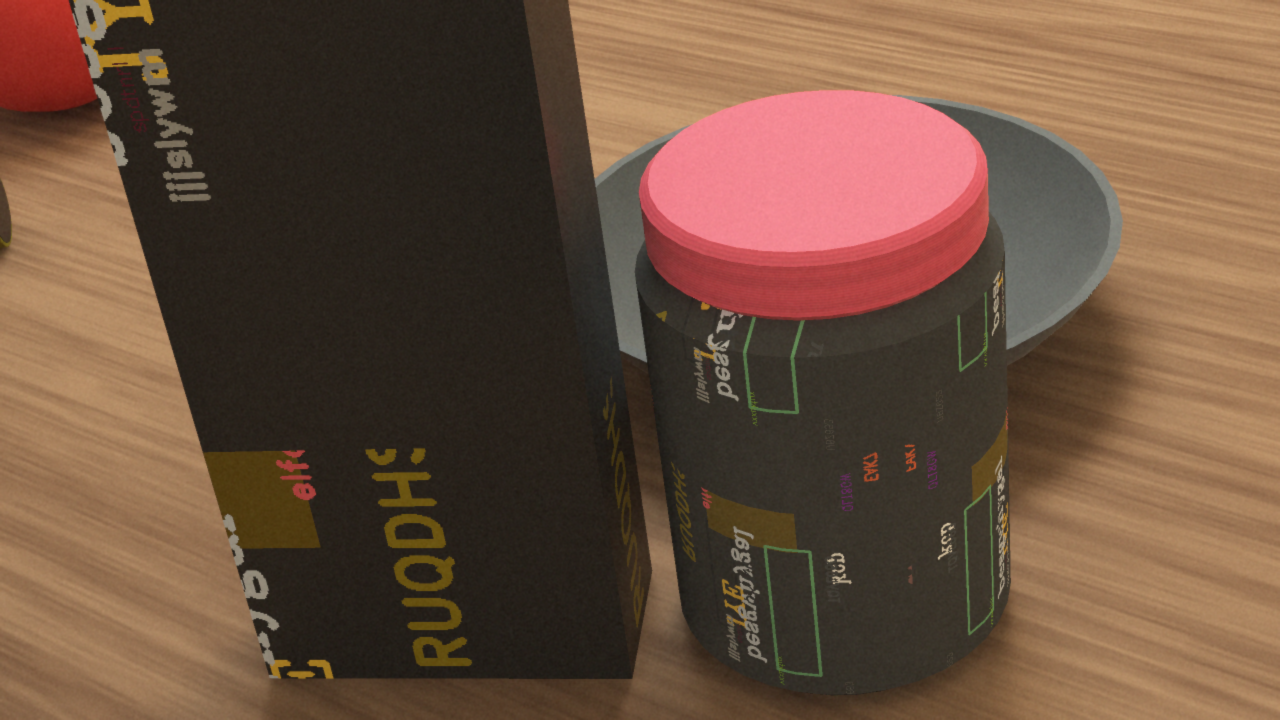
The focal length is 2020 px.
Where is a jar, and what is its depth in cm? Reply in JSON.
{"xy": [829, 387], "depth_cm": 37.8}
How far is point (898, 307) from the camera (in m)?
0.38
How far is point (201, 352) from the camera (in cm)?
40.5
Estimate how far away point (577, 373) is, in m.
0.40
